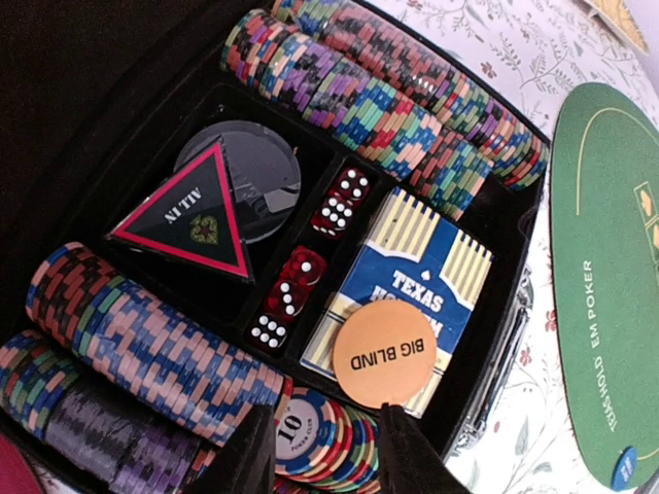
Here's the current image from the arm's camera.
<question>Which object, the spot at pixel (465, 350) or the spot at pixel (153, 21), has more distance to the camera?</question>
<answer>The spot at pixel (465, 350), it's more distant.</answer>
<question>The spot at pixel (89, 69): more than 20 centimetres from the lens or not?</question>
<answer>No.</answer>
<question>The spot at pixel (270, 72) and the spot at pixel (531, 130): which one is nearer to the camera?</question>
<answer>The spot at pixel (270, 72) is nearer the lens.</answer>
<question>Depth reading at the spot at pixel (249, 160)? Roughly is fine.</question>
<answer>The spot at pixel (249, 160) sits about 16 centimetres away.</answer>
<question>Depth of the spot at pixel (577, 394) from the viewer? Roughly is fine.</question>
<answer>Maybe 20 centimetres.</answer>
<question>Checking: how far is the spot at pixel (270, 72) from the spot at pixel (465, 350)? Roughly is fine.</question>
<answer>Close to 16 centimetres.</answer>
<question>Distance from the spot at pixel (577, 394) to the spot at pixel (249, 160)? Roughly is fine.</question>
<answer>28 centimetres or so.</answer>
